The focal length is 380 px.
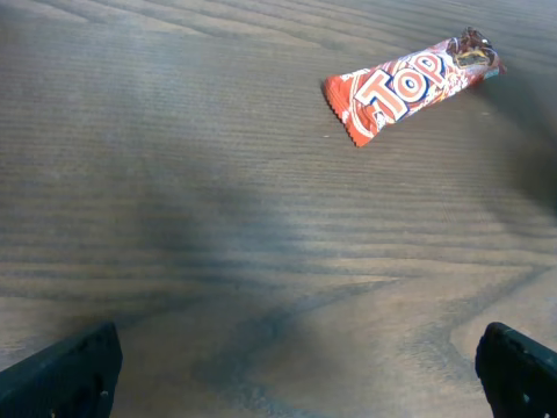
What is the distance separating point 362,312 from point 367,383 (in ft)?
0.113

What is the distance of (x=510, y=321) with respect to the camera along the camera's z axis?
0.214m

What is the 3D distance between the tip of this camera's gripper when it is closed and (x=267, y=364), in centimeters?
9.0

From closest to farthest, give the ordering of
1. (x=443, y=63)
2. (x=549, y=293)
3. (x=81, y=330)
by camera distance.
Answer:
(x=81, y=330)
(x=549, y=293)
(x=443, y=63)

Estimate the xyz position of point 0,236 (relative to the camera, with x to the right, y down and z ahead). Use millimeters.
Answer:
(-126, 12, 176)

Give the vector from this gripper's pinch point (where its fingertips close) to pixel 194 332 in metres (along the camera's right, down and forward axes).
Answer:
(-0.042, 0.023, 0.080)

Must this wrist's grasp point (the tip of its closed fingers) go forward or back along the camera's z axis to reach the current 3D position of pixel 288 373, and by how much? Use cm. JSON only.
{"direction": "forward", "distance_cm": 8.1}

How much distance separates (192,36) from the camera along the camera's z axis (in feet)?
0.851

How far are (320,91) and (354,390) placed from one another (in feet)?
0.623

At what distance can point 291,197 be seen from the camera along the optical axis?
0.219 meters

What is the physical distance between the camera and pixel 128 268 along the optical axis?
0.182 metres

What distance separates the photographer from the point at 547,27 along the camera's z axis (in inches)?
15.02

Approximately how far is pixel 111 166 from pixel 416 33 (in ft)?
0.894

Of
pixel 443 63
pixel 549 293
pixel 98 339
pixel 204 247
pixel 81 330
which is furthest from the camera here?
pixel 443 63

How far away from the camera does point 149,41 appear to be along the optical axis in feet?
0.816

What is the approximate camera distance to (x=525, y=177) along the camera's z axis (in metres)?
0.271

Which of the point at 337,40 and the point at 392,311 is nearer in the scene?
the point at 392,311

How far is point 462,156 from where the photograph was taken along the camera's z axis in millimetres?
266

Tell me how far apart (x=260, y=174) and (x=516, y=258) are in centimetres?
17.4

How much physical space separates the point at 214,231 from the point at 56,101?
4.55 inches

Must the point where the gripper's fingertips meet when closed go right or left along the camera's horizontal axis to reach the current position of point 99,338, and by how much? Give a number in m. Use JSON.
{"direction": "left", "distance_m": 0.048}

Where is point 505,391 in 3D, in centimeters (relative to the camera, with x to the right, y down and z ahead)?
(5.1, 4.1, 8.1)

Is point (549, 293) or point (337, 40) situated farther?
point (337, 40)

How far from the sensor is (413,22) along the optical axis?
0.327m

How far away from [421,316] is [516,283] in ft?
0.246

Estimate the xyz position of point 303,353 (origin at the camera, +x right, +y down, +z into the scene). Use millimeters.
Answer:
(12, 70, 181)
